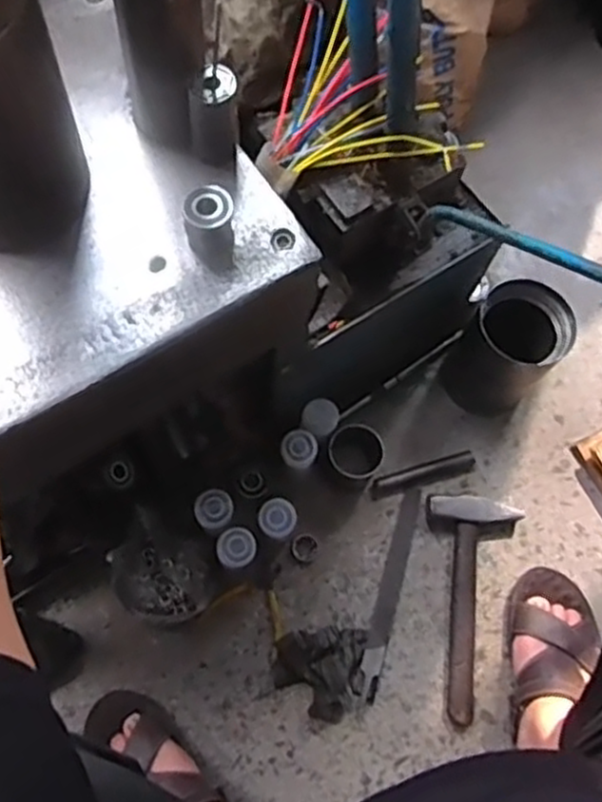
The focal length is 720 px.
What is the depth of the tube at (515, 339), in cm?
94.7
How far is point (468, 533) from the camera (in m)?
0.87
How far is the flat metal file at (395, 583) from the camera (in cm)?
91.5
